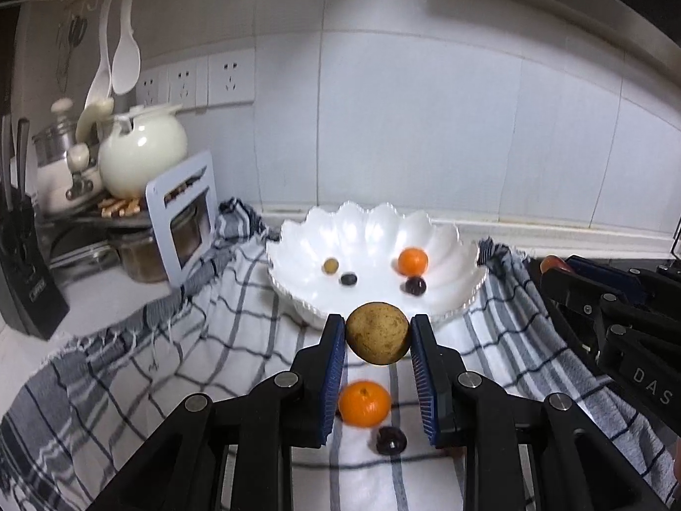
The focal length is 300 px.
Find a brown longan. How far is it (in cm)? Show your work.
Position in the image: (377, 332)
Edges: (378, 302), (378, 365)
Span in the image = 365 − 302 = 63 px
Real span ≈ 2.6 cm
Depth = focal length × real span / span in the image = 300 × 2.6 / 63 = 12.4 cm
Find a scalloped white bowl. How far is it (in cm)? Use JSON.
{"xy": [307, 251], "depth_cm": 44.8}
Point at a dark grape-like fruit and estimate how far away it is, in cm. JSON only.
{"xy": [391, 441], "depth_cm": 21.7}
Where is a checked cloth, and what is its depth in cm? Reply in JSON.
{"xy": [208, 354], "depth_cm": 29.5}
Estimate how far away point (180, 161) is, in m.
0.384
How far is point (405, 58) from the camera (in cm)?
41.6
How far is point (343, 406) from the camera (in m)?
0.241
